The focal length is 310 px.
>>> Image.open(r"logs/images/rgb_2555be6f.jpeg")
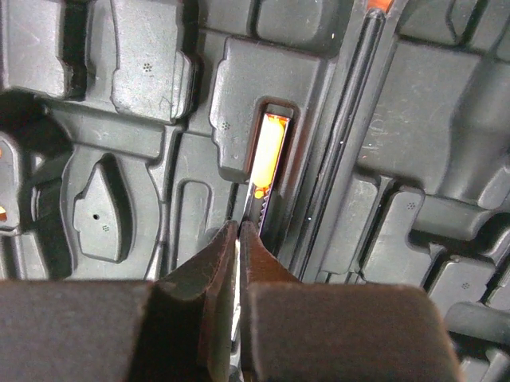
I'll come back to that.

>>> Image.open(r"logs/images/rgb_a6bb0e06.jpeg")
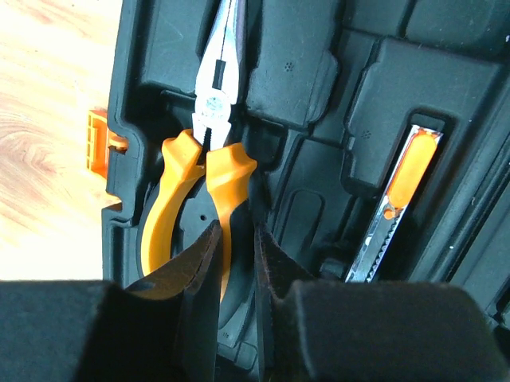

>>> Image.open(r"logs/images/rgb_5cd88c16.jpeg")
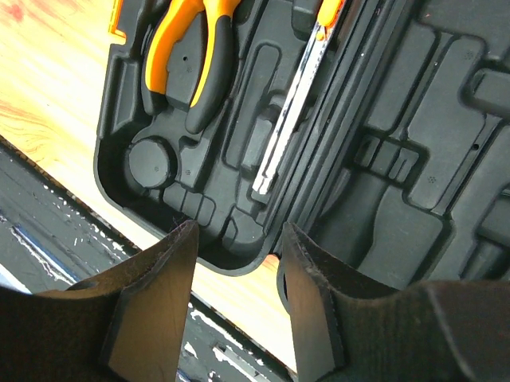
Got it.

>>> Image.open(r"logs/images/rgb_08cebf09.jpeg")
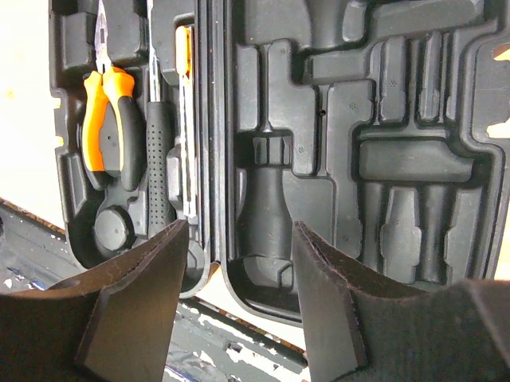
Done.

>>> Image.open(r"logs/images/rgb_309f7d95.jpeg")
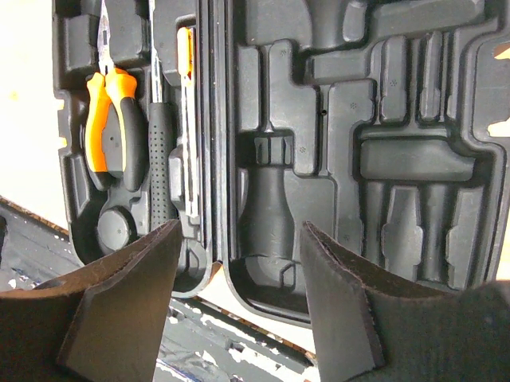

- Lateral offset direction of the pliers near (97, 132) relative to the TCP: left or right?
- Left.
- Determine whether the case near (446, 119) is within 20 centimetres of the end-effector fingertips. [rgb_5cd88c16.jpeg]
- Yes.
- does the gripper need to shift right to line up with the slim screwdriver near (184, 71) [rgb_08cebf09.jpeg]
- No.
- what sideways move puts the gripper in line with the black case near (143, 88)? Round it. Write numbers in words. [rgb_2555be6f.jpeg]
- Four centimetres to the left.
